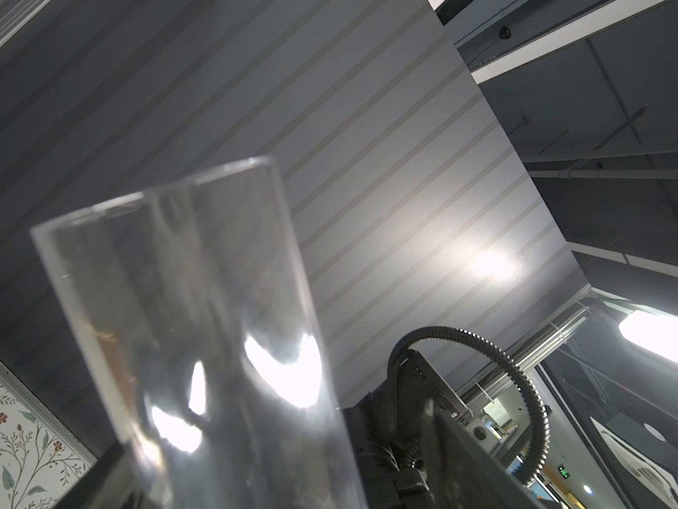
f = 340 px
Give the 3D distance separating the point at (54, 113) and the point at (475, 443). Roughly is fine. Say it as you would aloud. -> seventy centimetres
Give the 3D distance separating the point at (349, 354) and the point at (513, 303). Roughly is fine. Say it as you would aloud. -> thirty-five centimetres
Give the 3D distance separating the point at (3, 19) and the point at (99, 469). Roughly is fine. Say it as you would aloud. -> seventy-one centimetres
